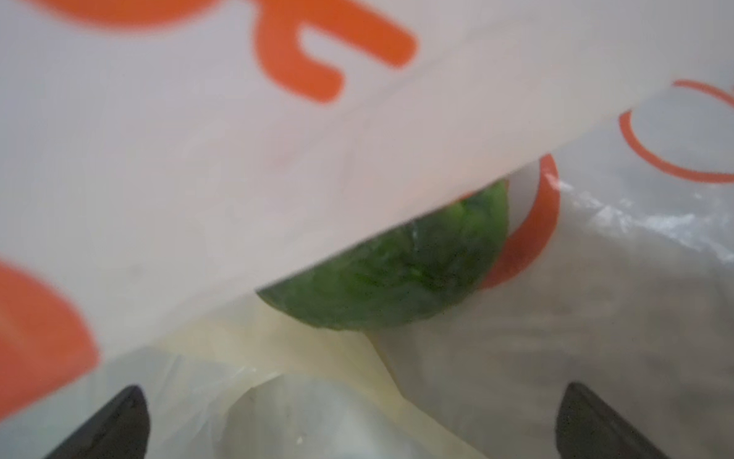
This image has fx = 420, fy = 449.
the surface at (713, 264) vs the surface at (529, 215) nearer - the surface at (713, 264)
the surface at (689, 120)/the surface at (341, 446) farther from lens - the surface at (341, 446)
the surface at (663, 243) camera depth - 11.1 cm
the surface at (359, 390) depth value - 15.0 cm
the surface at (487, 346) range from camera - 13.1 cm
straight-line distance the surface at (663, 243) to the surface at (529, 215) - 3.4 cm
